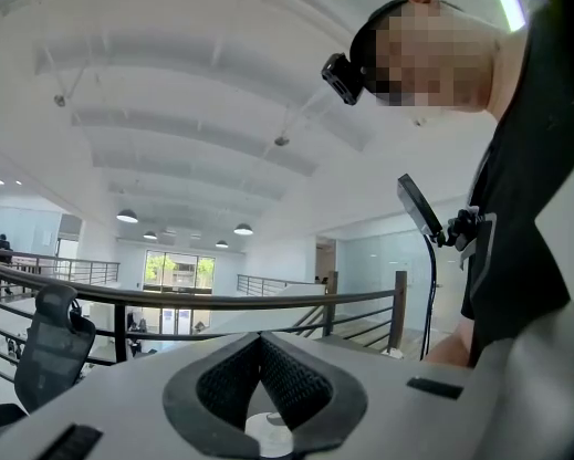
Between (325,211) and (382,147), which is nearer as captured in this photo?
(382,147)

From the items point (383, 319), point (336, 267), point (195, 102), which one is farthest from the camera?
point (336, 267)

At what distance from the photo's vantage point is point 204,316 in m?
7.518

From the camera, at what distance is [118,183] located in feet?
12.029

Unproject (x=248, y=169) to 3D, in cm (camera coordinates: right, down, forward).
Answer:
(-99.9, -162.7, 429.5)

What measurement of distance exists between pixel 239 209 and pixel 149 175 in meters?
3.260

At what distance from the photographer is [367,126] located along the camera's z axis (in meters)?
2.772

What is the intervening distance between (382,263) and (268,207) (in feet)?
13.760

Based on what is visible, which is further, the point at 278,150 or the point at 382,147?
the point at 278,150

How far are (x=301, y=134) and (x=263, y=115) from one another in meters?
0.813

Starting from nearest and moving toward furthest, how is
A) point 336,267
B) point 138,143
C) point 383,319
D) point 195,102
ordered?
point 195,102
point 138,143
point 383,319
point 336,267

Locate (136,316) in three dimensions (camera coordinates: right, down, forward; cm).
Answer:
(-660.8, 379.1, 503.7)

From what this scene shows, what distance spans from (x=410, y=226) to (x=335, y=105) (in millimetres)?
3336

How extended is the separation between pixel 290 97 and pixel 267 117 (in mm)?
643

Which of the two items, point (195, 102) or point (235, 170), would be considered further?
point (235, 170)

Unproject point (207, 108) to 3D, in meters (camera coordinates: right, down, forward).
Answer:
(-1.336, -2.217, 2.471)

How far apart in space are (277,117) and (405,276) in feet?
11.241

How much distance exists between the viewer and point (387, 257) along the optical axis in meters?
4.458

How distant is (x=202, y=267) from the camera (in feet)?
22.582

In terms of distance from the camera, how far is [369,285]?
15.395 feet

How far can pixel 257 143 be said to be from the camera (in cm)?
345.5

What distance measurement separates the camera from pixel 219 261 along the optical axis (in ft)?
23.790

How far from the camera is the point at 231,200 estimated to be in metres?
5.683
